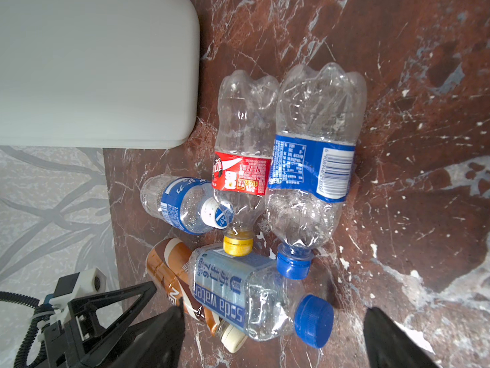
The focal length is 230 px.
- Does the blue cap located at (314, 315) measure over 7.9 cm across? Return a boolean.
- false
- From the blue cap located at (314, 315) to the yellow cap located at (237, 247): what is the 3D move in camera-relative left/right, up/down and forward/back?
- left: 6.5 cm, up: 3.4 cm, forward: 5.2 cm
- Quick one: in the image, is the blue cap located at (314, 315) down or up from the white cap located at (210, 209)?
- down
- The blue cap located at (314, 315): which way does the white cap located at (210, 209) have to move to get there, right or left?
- right
